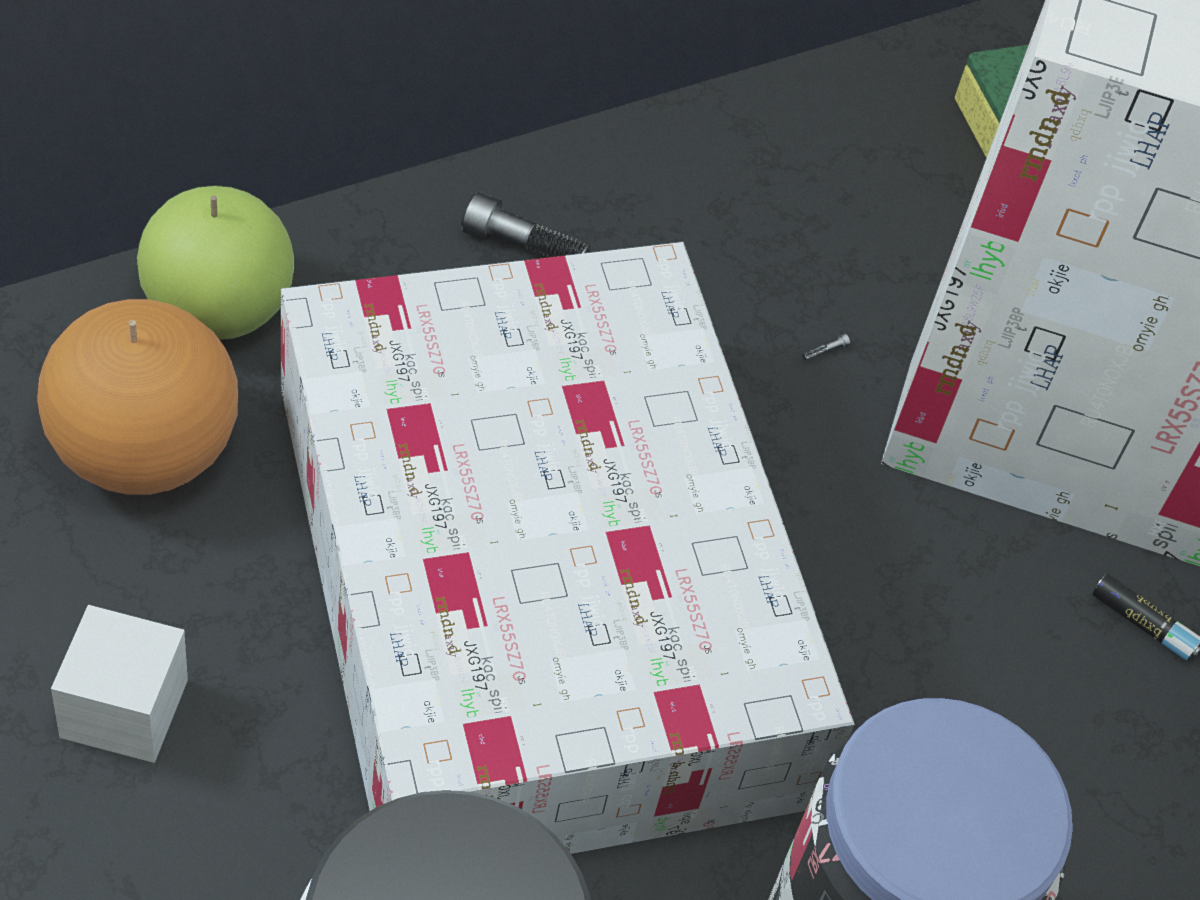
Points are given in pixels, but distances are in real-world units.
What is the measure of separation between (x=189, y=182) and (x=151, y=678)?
585 millimetres

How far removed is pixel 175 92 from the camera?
121.7cm

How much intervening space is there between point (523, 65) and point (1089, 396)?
2.005 ft

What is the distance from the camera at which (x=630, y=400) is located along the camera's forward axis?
2.650 feet

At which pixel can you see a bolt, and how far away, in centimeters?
(840, 341), 91.5 centimeters

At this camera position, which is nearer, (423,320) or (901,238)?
(423,320)

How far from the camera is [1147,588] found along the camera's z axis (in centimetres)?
86.4

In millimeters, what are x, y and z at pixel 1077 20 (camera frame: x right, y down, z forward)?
(156, -140, 714)

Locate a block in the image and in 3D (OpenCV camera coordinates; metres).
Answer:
(120, 683), at (-0.164, 0.080, 0.748)

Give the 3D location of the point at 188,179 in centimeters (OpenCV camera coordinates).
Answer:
(-24.0, -15.8, 127.7)

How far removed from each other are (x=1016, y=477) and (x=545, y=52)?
57.5 cm

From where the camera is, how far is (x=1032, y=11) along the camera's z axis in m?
1.057

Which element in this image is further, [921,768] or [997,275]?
[997,275]

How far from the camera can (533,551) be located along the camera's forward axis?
0.764 meters

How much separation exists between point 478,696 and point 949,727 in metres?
0.156

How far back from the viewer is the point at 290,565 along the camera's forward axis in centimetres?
82.4

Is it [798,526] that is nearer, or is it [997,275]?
[997,275]

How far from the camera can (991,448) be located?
856mm

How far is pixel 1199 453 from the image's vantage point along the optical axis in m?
0.822
